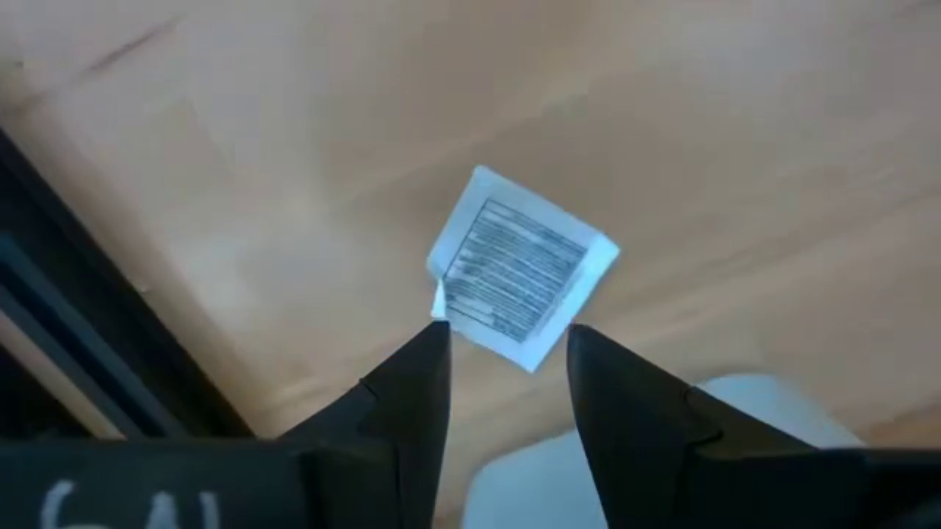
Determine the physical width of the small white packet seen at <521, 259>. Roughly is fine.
~5 cm

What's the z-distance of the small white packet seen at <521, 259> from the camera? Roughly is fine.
~14 cm

